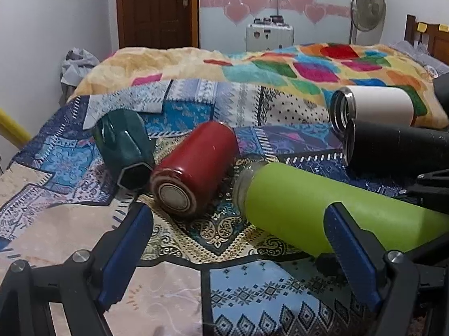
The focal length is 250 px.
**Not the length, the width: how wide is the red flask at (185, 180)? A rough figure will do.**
0.05 meters wide.

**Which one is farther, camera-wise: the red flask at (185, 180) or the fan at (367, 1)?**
The fan is further away.

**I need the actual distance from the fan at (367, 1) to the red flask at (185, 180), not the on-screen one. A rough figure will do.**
1.98 meters

